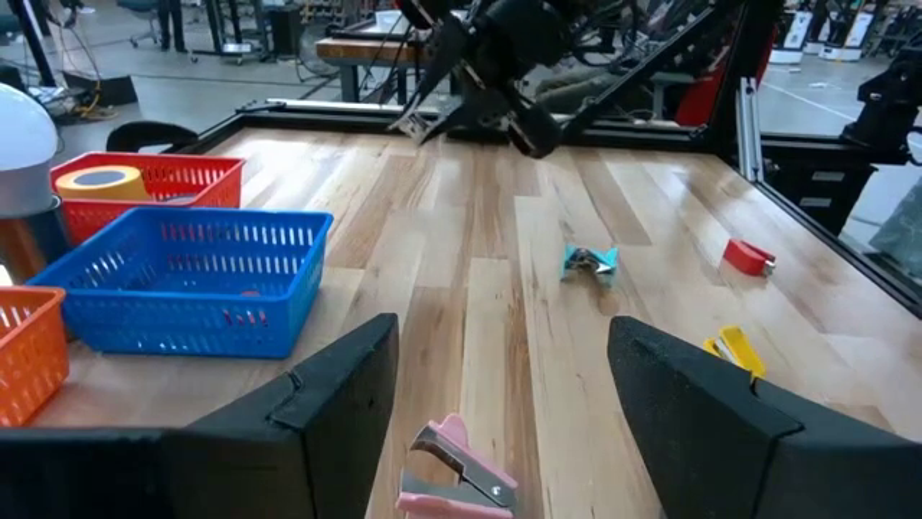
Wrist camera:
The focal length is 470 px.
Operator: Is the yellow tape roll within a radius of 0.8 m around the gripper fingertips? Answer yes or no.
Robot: yes
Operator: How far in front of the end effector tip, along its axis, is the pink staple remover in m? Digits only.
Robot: 0.072
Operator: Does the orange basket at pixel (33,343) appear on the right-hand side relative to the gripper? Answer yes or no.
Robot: no
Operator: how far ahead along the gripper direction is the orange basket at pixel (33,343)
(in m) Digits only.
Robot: 0.118
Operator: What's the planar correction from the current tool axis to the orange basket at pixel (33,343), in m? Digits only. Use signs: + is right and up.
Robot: [-0.239, -0.068]
